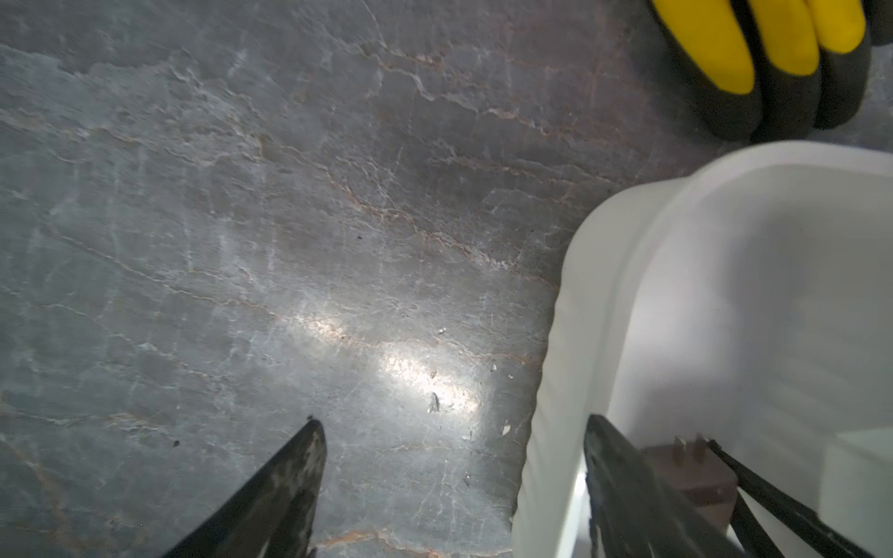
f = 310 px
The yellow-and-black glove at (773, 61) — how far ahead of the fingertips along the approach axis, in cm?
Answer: Around 8.4 cm to go.
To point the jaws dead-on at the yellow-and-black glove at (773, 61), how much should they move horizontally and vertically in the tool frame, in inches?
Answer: The gripper should go 5.1 in right and 4.0 in up.
